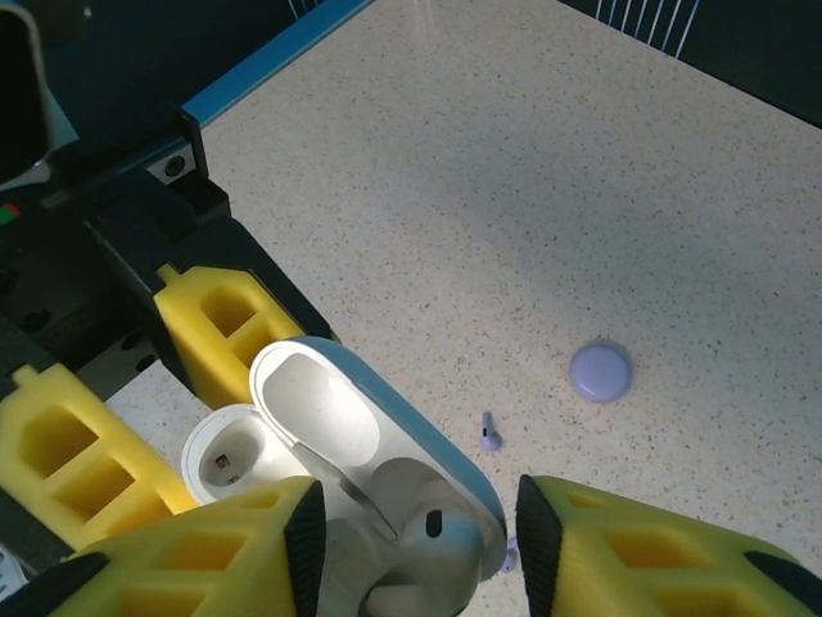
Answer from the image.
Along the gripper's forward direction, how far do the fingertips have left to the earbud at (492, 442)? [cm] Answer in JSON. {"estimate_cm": 25.8}
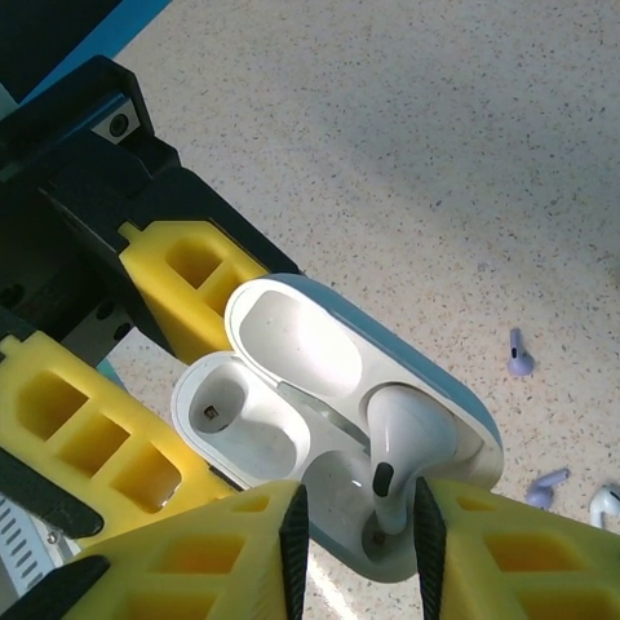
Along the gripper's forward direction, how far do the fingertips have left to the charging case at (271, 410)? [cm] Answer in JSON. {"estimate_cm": 1.6}
